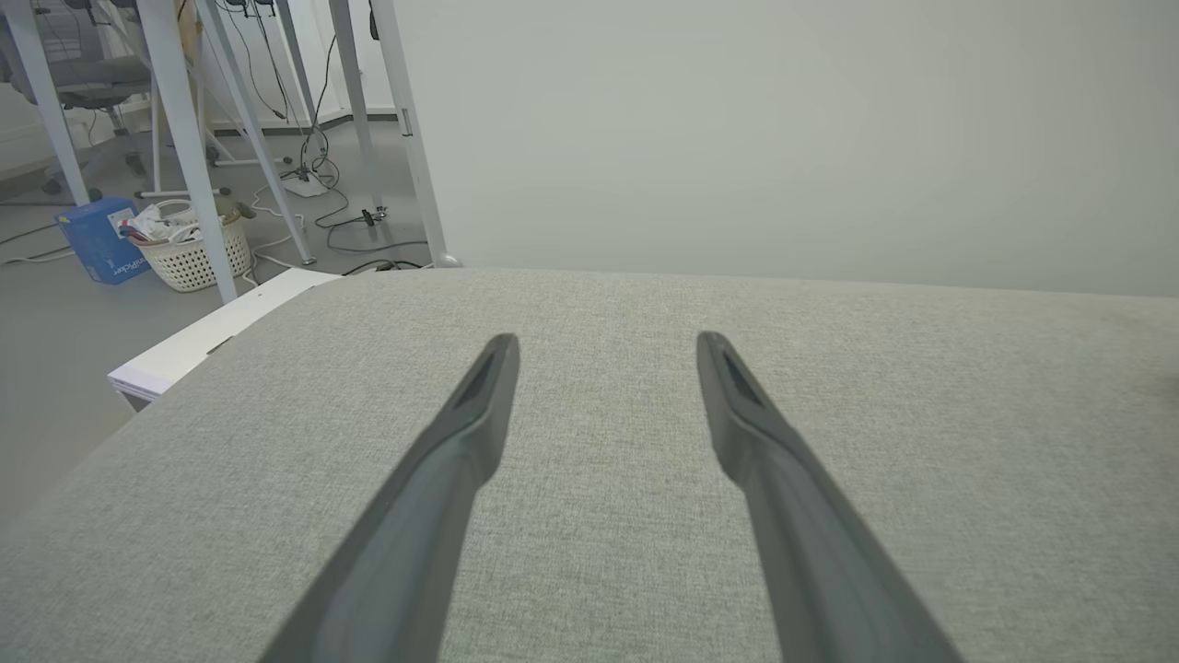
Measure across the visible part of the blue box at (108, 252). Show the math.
Actual size ≈ 21.8 cm
Edges: (92, 203), (118, 282)
Size in the image = √((118 − 92)² + (282 − 203)²) = 83 px
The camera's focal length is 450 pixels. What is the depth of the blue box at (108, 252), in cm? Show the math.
Distance = focal length × actual size / size in the image = 450 × 21.8 / 83 = 118.2 cm
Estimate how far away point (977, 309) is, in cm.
33.8
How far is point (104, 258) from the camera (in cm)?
112.9
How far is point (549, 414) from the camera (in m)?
0.248
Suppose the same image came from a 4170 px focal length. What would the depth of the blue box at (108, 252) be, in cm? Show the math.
Distance = focal length × actual size / size in the image = 4170 × 21.8 / 83 = 1095.3 cm
